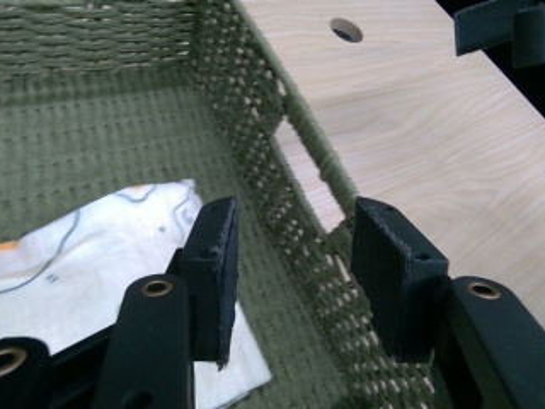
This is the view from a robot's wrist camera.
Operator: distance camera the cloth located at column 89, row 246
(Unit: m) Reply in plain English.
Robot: From the viewpoint of this photo, the cloth located at column 89, row 246 is 0.230 meters away.
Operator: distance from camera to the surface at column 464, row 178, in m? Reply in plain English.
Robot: From the lens, the surface at column 464, row 178 is about 0.429 meters away.
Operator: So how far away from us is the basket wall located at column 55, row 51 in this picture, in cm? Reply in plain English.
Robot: From the lens, the basket wall located at column 55, row 51 is about 29.3 centimeters away.
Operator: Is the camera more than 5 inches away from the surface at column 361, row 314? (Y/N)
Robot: Y
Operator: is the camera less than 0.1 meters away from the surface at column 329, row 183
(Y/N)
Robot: N
